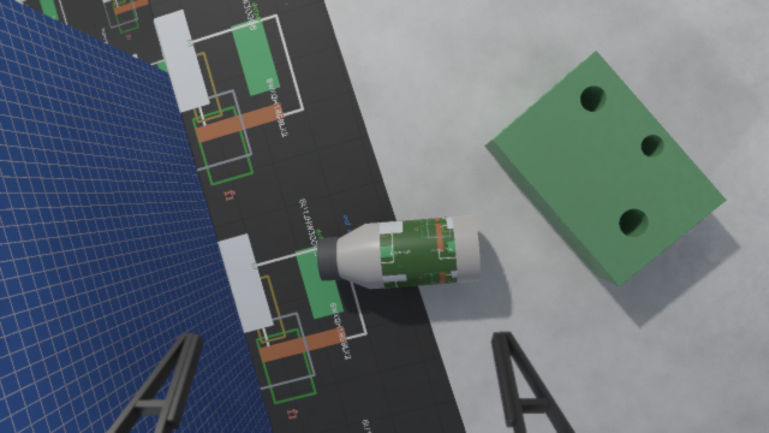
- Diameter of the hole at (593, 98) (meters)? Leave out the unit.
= 0.016
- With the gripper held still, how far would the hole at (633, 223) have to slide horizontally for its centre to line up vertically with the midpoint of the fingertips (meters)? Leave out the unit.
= 0.157
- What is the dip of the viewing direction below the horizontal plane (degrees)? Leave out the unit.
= 85
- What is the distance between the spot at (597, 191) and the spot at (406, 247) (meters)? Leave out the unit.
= 0.127
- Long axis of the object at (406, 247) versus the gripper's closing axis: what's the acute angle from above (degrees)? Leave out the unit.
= 5
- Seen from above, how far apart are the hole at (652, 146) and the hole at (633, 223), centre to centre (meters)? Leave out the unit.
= 0.050
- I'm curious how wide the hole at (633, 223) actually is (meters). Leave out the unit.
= 0.018
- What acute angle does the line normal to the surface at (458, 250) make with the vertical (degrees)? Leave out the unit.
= 5
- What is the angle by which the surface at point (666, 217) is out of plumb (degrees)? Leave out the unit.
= 90
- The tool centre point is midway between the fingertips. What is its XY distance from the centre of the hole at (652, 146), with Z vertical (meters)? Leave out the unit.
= 0.180
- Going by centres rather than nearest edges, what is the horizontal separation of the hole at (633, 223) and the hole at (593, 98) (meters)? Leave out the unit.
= 0.083
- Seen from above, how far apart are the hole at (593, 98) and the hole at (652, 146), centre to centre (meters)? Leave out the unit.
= 0.048
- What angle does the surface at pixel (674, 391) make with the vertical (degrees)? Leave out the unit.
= 90
